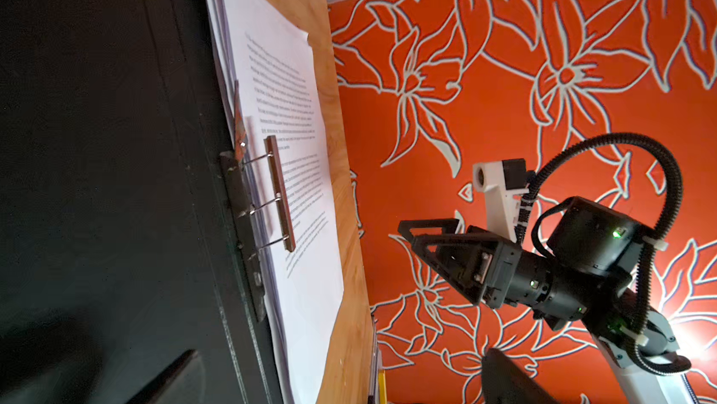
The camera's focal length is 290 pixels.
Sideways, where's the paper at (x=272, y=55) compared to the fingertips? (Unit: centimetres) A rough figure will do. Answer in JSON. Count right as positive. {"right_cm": -5}
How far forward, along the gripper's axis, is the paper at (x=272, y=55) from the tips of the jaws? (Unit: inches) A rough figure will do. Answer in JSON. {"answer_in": 8}
